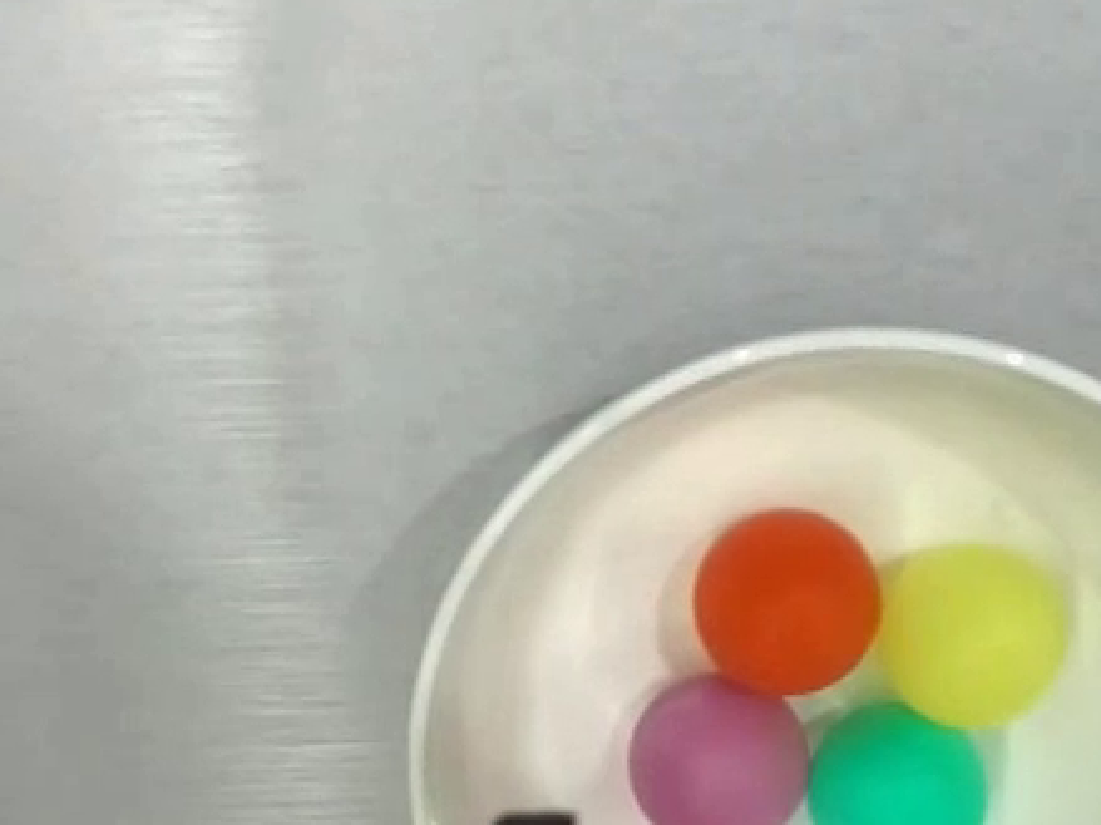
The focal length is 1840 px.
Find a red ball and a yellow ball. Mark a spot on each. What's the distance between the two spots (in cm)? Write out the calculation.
Red ball: pixel (791, 603), depth ≈ 37.4 cm
Yellow ball: pixel (979, 635), depth ≈ 37.7 cm
Difference across the image ≈ 3.9 cm
Depth difference = 37.7 − 37.4 = 0.3 cm
Distance = √(difference across the image² + depth difference²) = √(3.9² + 0.3²) = 3.9 cm
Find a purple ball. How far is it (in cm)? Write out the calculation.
Position in the image: (721, 766)
Edges: (633, 735), (800, 802)
Span in the image = √((800 − 633)² + (802 − 735)²) = 180 px
Physical span ≈ 3.9 cm
Distance = focal length × physical span / span in the image = 1840 × 3.9 / 180 = 39.9 cm
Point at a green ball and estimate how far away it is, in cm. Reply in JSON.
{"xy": [894, 791], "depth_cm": 38.9}
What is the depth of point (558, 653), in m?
0.40
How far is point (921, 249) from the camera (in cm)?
39.4
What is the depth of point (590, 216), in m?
0.39
